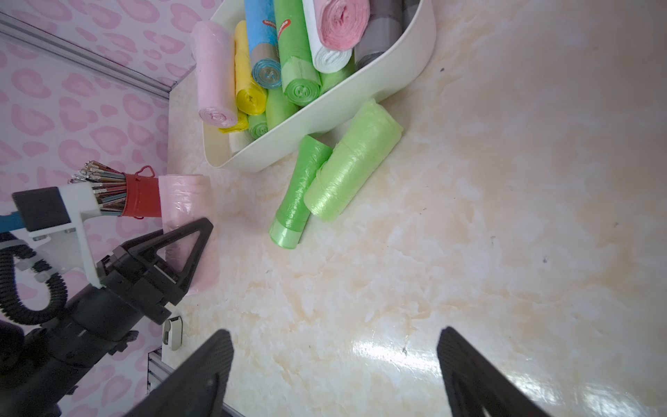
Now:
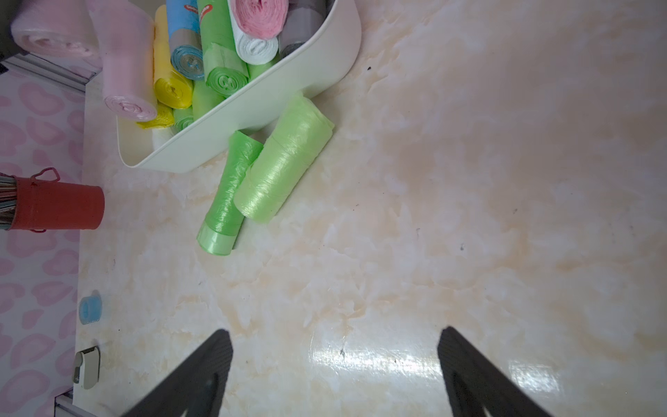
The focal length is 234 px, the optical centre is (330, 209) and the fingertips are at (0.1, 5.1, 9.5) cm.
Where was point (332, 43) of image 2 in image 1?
[409, 50]
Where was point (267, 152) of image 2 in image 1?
[338, 157]
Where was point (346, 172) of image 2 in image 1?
[414, 176]
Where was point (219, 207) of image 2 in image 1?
[289, 205]
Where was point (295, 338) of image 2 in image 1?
[356, 331]
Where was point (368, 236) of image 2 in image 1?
[435, 240]
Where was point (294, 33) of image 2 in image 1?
[371, 44]
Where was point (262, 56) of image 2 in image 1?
[334, 64]
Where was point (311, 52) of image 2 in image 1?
[387, 61]
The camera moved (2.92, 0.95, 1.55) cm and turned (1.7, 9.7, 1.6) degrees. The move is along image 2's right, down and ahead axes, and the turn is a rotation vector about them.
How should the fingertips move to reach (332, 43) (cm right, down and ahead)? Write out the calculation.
In image 1: (409, 50)
Lens distortion: small
Corrected for the turn = (409, 50) rotated by (-1.7, -9.7, -1.6) degrees = (362, 64)
Disparity in x = 362 − 332 = 30 px
Pixels from centre = 362 − 330 = 32 px
Depth = (focal length × move right − pixels from centre × move ahead) ÷ disparity = (234 × 2.92 − 32 × 1.55) ÷ 30 = (683.28 − 49.6) ÷ 30 = 633.68 ÷ 30 = 21.1 cm
Right of the camera ≈ 0.2 cm
Down from the camera ≈ -14.0 cm
Offset = (right, down, depth) − fingertips = (0.2, -14.0, 21.1) − (0.1, 5.1, 9.5) = (0.1, -19.1, 11.6) cm
If I closed now, would that point be between the fingertips? no
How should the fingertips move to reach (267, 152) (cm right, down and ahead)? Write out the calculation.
In image 1: (338, 157)
Lens distortion: small
Corrected for the turn = (338, 157) rotated by (-1.7, -9.7, -1.6) degrees = (297, 164)
Disparity in x = 297 − 267 = 30 px
Pixels from centre = 297 − 330 = -33 px
Depth = (focal length × move right − pixels from centre × move ahead) ÷ disparity = (234 × 2.92 − (-33) × 1.55) ÷ 30 = (683.28 − (-51.15)) ÷ 30 = 734.43 ÷ 30 = 24.5 cm
Right of the camera ≈ -6.5 cm
Down from the camera ≈ -5.5 cm
Offset = (right, down, depth) − fingertips = (-6.5, -5.5, 24.5) − (0.1, 5.1, 9.5) = (-6.6, -10.6, 15.0) cm
If I closed now, would that point be between the fingertips? no
